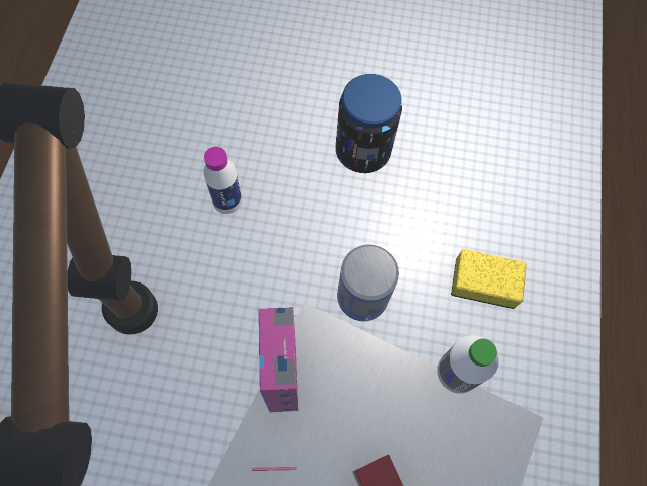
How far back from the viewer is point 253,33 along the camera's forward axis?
3.375ft

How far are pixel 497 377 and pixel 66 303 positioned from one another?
57.2 centimetres

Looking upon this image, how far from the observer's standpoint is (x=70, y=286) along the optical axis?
26.71 inches

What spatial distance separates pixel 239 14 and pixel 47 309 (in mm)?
737

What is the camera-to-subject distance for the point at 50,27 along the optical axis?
2.19m

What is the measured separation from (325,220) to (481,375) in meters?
0.32

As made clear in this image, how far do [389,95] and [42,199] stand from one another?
1.611 feet

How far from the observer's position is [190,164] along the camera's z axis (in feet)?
3.05

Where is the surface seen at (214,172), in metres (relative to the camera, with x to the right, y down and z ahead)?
(-0.145, -0.094, 0.797)

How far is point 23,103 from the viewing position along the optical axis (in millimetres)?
500

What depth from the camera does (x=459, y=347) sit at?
0.73 metres

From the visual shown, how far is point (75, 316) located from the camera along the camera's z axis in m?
0.83

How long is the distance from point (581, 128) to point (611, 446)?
43.59 inches

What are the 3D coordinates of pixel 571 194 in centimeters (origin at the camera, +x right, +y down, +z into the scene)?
(38.1, -7.4, 92.6)

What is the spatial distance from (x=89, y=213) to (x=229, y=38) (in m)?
0.53

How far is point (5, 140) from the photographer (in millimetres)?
520

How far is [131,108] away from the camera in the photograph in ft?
3.16

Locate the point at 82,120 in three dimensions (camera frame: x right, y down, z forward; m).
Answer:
(-0.220, -0.111, 0.546)
